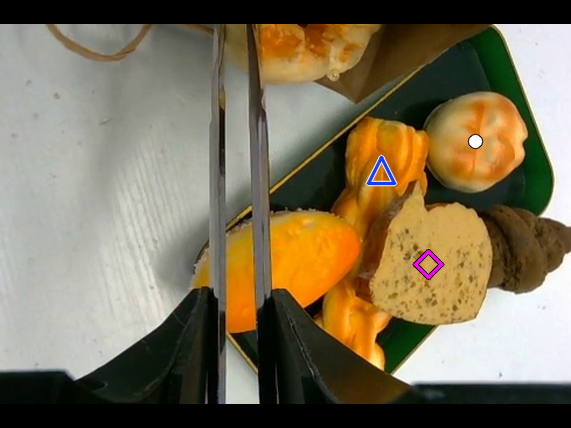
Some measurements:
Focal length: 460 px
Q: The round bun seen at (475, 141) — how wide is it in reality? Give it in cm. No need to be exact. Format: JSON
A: {"estimate_cm": 8}
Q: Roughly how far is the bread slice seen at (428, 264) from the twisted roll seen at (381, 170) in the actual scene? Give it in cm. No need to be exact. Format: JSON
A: {"estimate_cm": 7}
